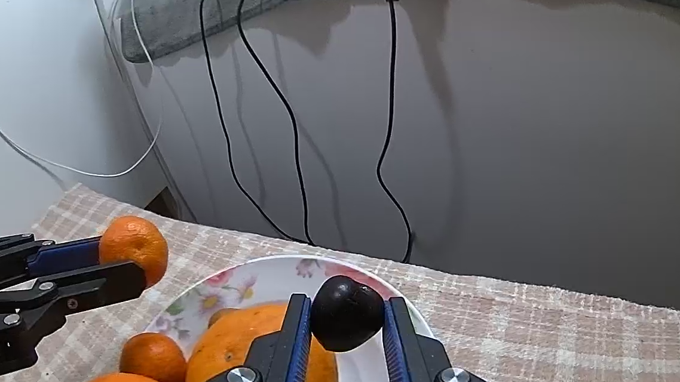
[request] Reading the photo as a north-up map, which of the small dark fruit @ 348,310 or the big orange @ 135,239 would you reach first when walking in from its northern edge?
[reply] the big orange
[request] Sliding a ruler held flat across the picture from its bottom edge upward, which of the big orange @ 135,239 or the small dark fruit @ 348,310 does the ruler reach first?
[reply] the small dark fruit
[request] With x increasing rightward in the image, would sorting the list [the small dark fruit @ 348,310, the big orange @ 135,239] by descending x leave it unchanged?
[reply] yes
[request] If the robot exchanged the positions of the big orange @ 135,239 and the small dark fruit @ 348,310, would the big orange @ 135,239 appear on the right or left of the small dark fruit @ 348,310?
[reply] right
